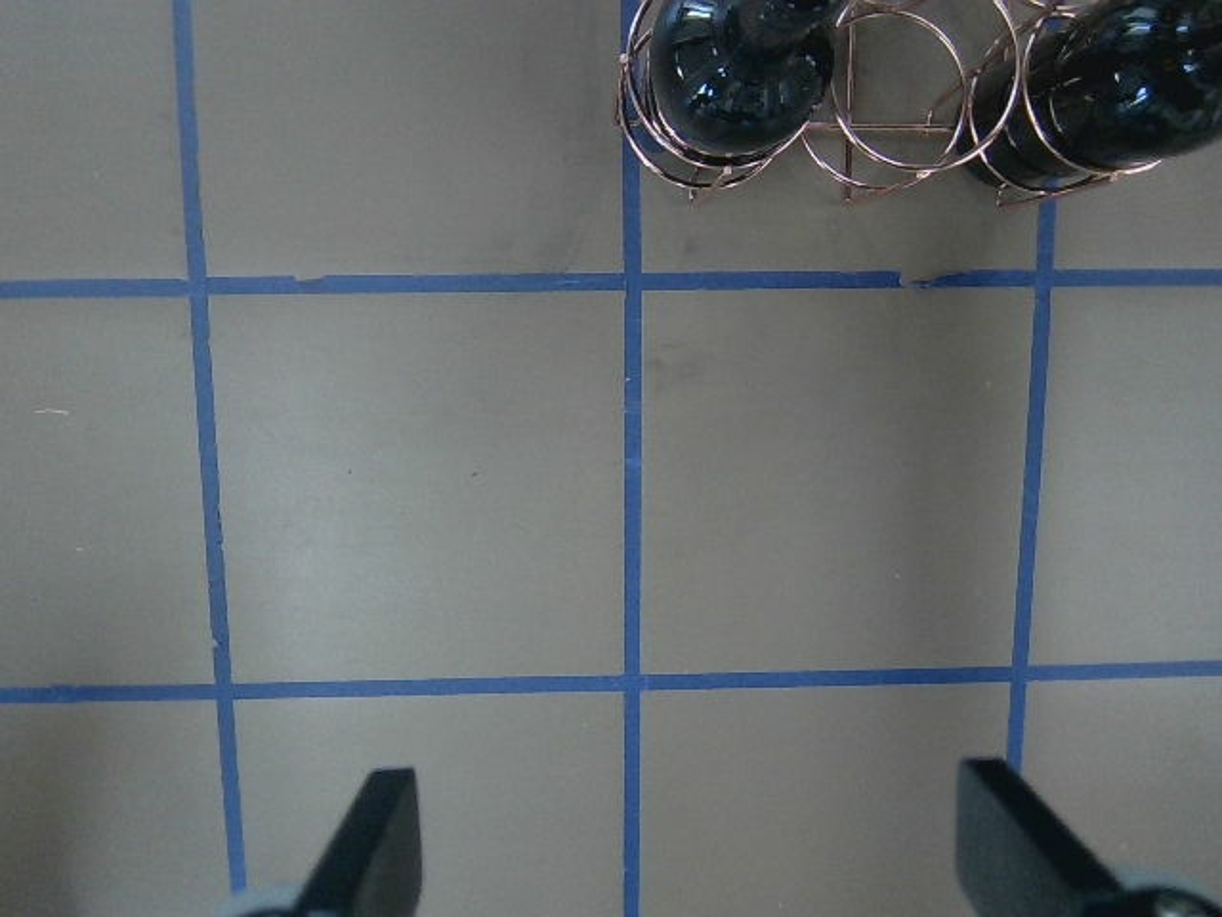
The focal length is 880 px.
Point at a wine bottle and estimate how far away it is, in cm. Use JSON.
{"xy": [739, 67], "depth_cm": 31.3}
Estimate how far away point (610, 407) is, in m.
0.513
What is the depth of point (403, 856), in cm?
13.5
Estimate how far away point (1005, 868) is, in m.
0.126
